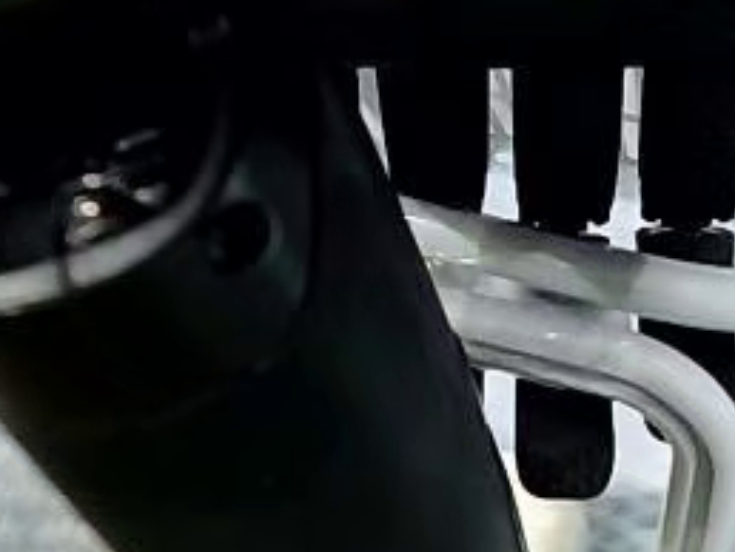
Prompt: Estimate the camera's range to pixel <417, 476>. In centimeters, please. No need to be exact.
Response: 7 cm

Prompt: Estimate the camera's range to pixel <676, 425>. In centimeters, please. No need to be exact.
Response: 13 cm

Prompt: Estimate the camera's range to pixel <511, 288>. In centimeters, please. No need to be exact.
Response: 11 cm

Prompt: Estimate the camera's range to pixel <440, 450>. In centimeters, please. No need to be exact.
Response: 7 cm

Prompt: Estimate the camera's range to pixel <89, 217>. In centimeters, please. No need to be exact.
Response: 6 cm

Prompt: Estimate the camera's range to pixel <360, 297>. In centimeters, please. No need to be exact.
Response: 6 cm

